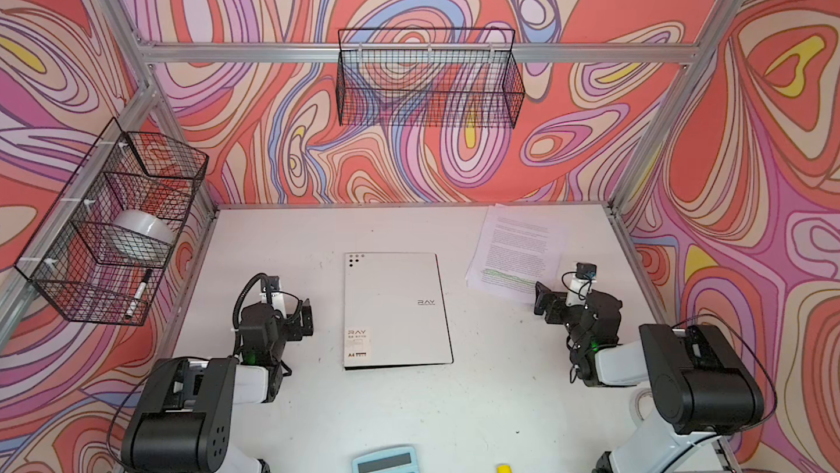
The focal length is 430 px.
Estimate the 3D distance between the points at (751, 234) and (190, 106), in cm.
122.1
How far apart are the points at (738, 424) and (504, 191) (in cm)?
85.8
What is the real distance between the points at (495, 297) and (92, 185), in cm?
86.9
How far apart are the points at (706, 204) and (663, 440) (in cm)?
60.6
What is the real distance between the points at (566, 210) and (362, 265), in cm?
63.3
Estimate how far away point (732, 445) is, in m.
0.860
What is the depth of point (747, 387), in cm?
49.0
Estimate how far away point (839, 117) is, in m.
0.649
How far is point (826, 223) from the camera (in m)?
0.662
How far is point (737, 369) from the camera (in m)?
0.504
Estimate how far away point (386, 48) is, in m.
0.906
